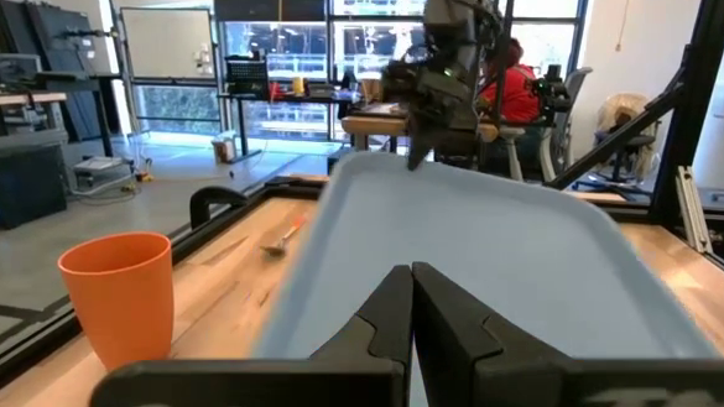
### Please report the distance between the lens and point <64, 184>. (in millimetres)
3318 millimetres.

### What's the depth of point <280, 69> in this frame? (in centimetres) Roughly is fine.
499 centimetres.

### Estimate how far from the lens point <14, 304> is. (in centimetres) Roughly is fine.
201 centimetres.

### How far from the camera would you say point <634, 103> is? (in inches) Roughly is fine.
145 inches.

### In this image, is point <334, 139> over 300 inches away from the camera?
No.

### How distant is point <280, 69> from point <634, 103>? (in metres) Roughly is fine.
3.86 metres.

